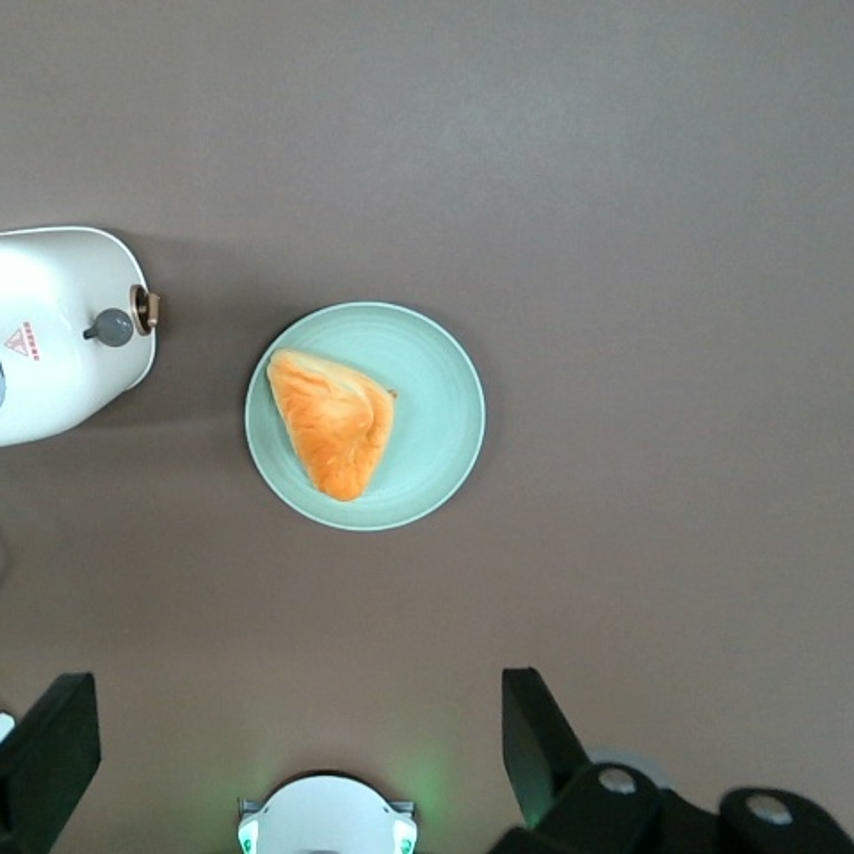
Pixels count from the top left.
> Would the centre of the photo get closer to the toaster if the toaster were nudged slightly leftward?
no
> Of the gripper's right or left sides in the wrist camera view, which one lacks the toaster?
right
